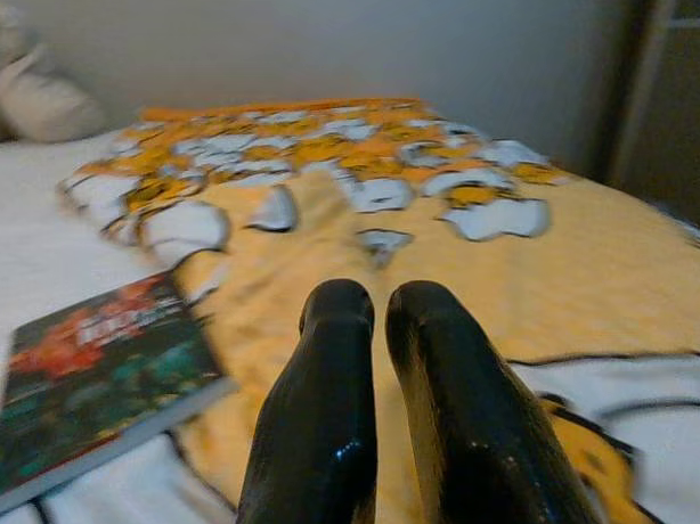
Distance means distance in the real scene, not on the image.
how far between point column 569, row 343 and point column 39, row 80
=> 48.6 in
Depth to point column 67, row 400, please.
=> 11.6 in
Any idea how far point column 67, row 400 is from point column 173, row 330?
=> 3.1 in
What's the straight distance from point column 62, row 265 over to point column 201, row 418?
=> 13.6 in
Camera-to-point column 569, row 343 range?
=> 13.2 in
How far away does point column 274, row 391 sit from the point where this was shot?
=> 2.9 in
